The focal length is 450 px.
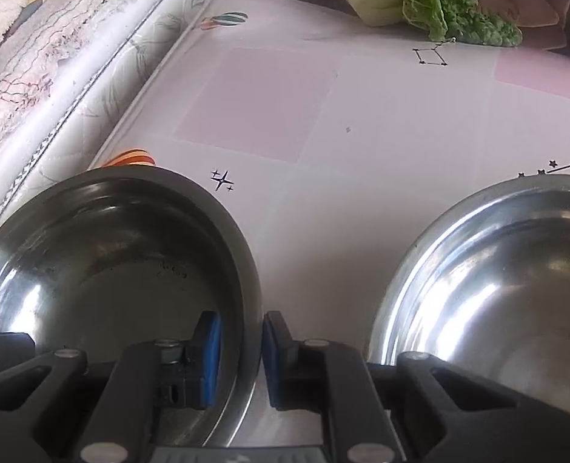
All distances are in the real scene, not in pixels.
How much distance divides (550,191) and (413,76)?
0.146 m

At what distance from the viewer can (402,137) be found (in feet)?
0.875

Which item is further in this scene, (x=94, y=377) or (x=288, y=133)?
(x=288, y=133)

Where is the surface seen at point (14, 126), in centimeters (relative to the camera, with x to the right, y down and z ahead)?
(-23.6, -9.2, 33.9)

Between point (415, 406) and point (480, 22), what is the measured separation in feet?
1.177

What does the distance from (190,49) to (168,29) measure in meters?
0.159

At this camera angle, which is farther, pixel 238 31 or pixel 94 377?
pixel 238 31

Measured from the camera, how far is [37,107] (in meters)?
0.357

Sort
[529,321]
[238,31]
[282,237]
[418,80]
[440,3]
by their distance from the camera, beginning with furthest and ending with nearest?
1. [238,31]
2. [440,3]
3. [418,80]
4. [282,237]
5. [529,321]

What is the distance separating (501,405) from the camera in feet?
0.238

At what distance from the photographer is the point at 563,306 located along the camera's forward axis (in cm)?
18.3

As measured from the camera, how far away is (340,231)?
9.65 inches

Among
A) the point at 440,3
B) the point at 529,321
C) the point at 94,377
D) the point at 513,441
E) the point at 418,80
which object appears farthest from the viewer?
the point at 440,3

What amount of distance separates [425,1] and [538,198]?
0.726 ft

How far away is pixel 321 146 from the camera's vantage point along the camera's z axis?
0.915 ft

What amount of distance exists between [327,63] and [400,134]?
0.091 m

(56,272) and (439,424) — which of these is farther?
(56,272)

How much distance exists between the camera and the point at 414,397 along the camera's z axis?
0.080m

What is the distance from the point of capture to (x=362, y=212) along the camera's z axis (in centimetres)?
24.8

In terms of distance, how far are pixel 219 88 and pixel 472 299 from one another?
243mm

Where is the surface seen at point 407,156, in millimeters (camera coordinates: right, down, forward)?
(73, -44, 259)

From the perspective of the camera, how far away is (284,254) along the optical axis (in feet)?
0.809

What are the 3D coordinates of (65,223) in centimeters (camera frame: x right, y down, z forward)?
(-10.2, -0.3, 19.5)
